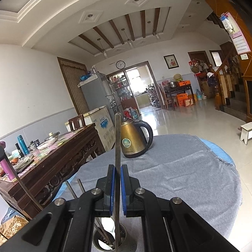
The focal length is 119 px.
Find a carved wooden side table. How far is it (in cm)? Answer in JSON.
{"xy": [52, 164], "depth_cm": 59.5}
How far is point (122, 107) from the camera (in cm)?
454.0
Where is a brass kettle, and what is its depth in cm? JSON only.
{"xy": [131, 139], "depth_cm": 64.0}
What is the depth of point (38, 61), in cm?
162.5
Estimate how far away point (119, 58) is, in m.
3.971
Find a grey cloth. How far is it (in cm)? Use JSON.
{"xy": [181, 174], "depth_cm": 39.7}
